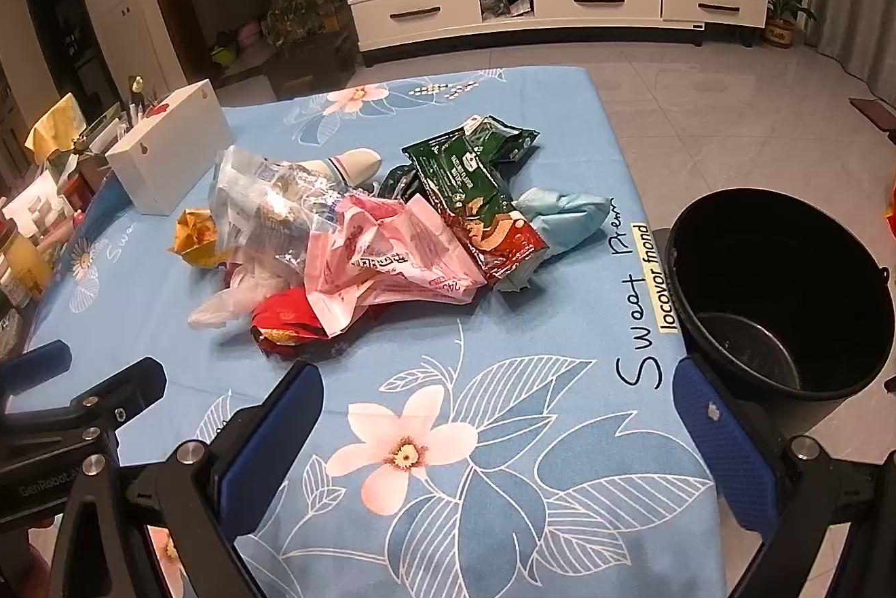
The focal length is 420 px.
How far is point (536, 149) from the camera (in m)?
0.437
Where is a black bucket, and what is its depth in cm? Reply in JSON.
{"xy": [780, 295], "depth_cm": 39.5}
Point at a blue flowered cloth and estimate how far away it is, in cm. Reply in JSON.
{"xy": [497, 498], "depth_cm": 20.6}
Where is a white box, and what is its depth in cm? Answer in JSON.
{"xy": [165, 155], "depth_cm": 42.9}
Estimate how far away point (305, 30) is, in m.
1.759
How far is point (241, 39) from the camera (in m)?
2.720
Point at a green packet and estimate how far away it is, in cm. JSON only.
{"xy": [471, 198], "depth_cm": 30.5}
